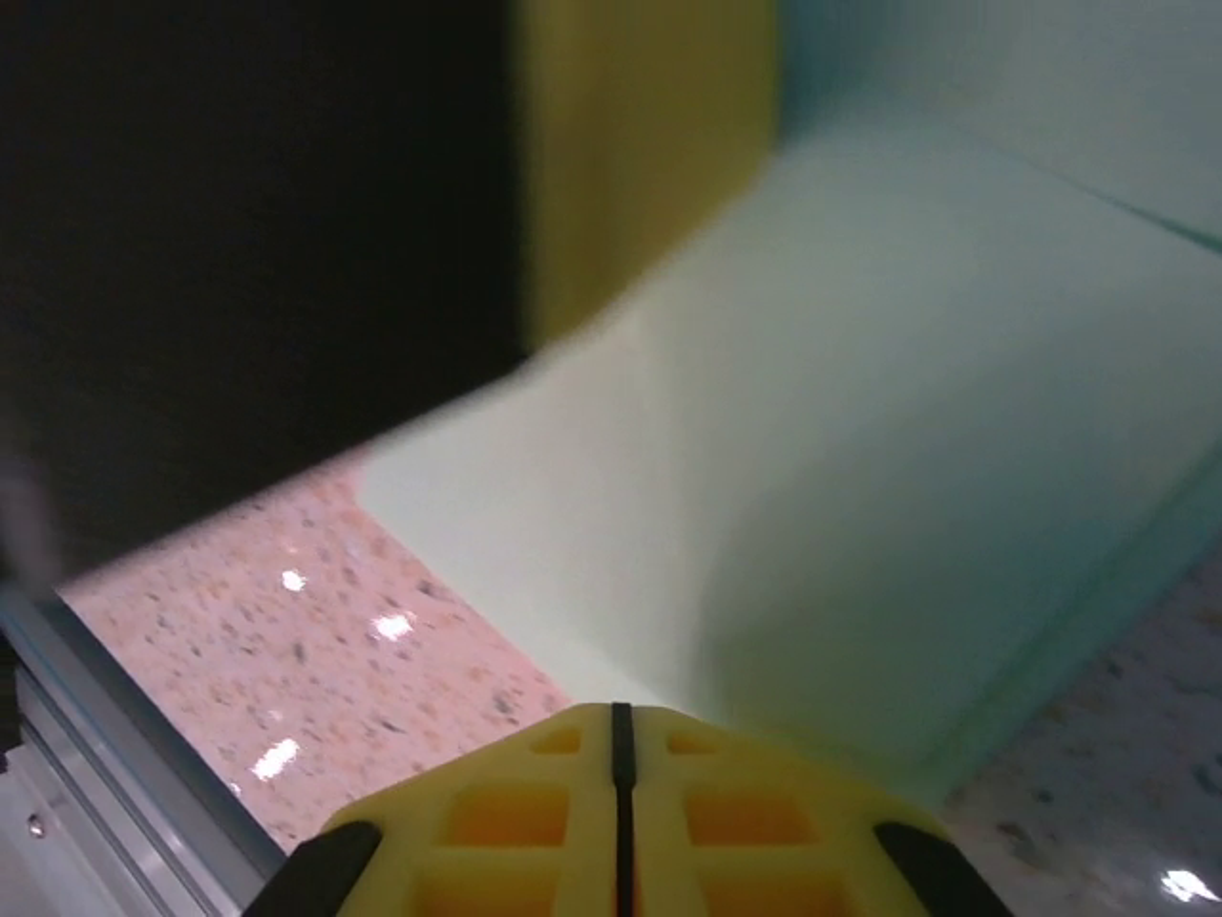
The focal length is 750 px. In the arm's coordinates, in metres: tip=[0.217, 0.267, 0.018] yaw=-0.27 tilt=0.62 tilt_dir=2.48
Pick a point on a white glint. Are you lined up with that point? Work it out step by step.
White glint: at (281, 753)
Spot straight below the gripper: (673, 699)
Offset right in the image ≈ -0.106 m
Offset up in the image ≈ -0.049 m
Image right, in the arm's axes = (cos(yaw), sin(yaw)) = (cos(-0.27), sin(-0.27)) = (0.964, -0.267)
Image up, in the arm's axes = (-sin(yaw), cos(yaw)) = (0.267, 0.964)
Move = offset right × image right + offset up × image up = -0.106 × (0.964, -0.267) + (-0.049) × (0.267, 0.964) = (-0.115, -0.019) m
Goal = tip + move = (0.217, 0.267) + (-0.115, -0.019) = (0.102, 0.248) m
Distance to move = √((-0.115)² + (-0.019)²) = 0.117 m
Lined up (within 0.02 m)? 0.117 ≥ 0.02, so no
